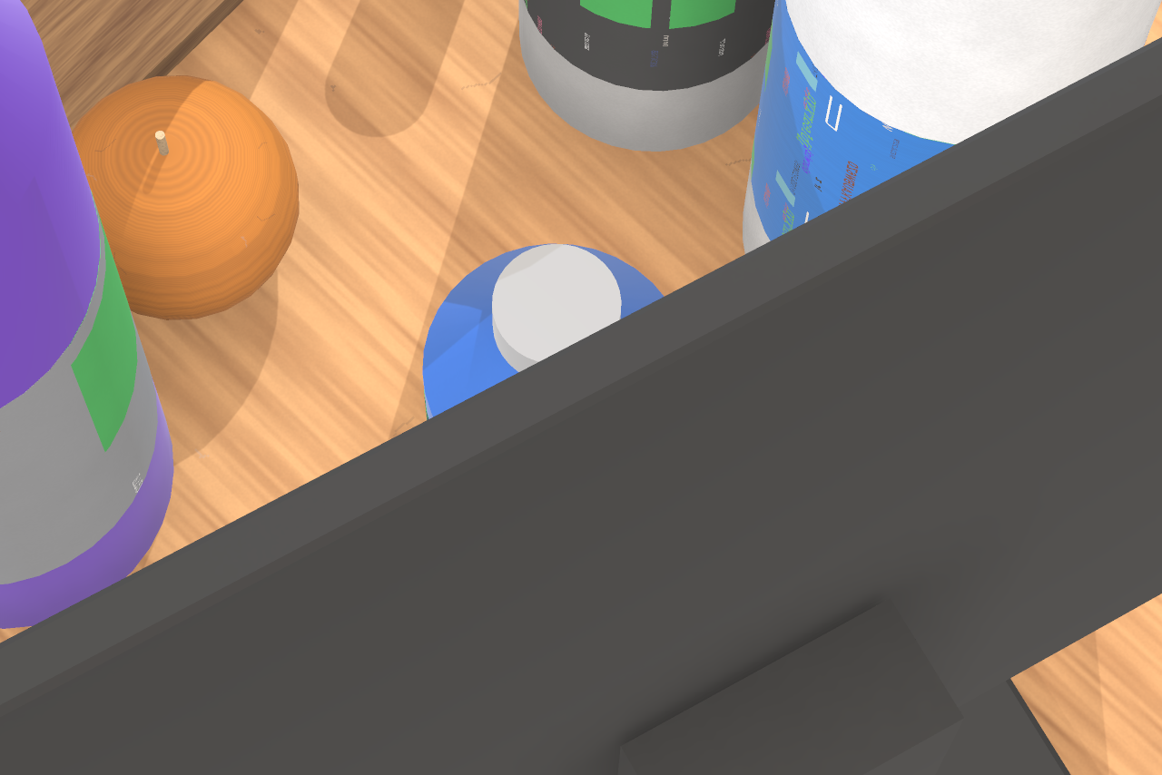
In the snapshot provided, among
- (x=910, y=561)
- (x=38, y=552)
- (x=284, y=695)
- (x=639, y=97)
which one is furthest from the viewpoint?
(x=639, y=97)

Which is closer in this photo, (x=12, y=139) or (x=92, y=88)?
(x=12, y=139)

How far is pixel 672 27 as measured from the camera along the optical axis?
82.7 centimetres

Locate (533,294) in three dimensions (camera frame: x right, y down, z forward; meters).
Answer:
(-0.011, -0.022, 0.738)

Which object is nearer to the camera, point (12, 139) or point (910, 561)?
point (910, 561)

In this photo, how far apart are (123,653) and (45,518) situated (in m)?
0.42

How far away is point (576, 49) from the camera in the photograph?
85.4 cm

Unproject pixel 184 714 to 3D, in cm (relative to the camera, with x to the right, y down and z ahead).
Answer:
(-5.0, 4.2, 40.5)

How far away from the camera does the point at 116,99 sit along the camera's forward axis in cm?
84.5

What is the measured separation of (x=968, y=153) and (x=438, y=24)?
0.53 metres

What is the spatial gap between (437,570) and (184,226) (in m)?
0.43

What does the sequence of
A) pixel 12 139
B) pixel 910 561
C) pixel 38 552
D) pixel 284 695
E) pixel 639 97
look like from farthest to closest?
pixel 639 97
pixel 38 552
pixel 12 139
pixel 910 561
pixel 284 695

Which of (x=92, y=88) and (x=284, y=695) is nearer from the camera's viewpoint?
(x=284, y=695)

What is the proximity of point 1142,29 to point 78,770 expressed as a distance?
0.39 metres

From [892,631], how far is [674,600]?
8.5cm

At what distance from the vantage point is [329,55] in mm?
909

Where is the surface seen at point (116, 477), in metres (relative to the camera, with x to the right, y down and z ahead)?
(-0.116, 0.023, 0.797)

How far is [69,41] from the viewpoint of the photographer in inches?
35.37

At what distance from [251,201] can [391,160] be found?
7.1 centimetres

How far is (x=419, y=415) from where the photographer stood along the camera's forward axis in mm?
872

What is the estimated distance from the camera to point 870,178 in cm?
76.3

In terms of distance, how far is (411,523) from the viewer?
38.5 centimetres

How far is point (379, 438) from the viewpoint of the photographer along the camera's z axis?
2.852ft
